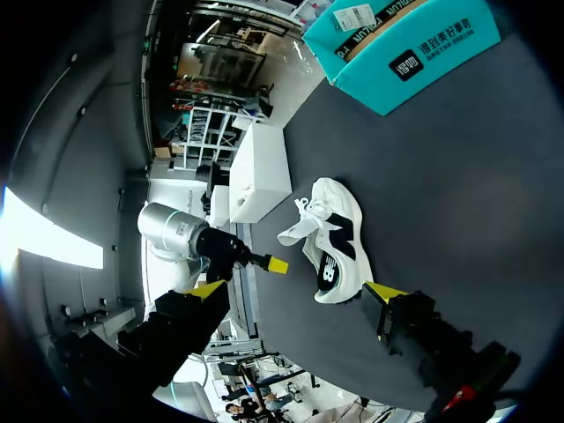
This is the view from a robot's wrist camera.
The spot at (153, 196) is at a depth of 155.1 inches.
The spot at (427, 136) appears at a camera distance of 9.7 inches.
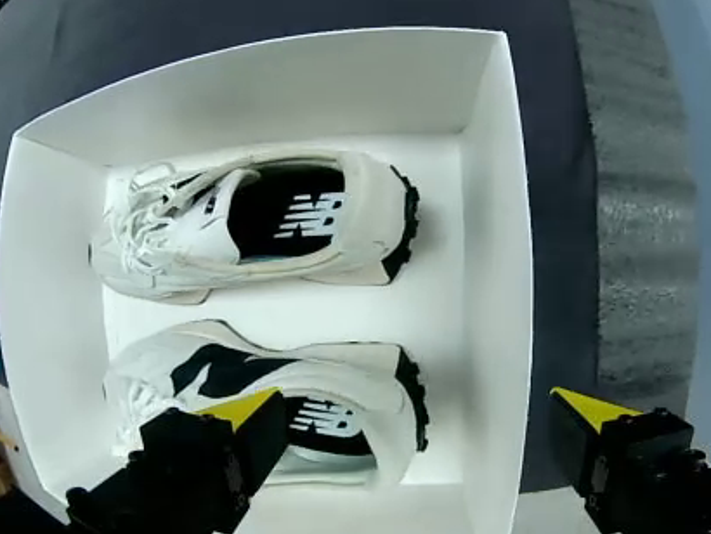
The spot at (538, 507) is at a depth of 10.6 inches.
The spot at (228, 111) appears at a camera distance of 9.0 inches.
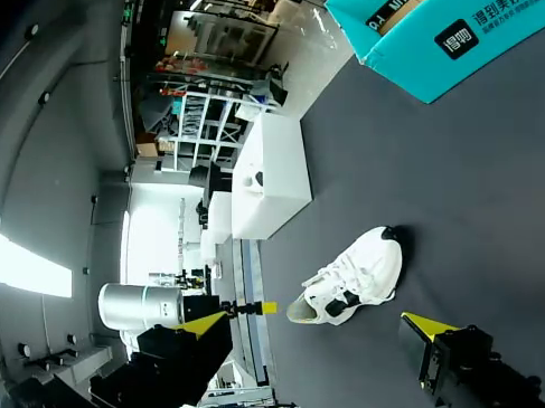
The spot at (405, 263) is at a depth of 13.0 inches.
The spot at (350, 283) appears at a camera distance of 13.8 inches.
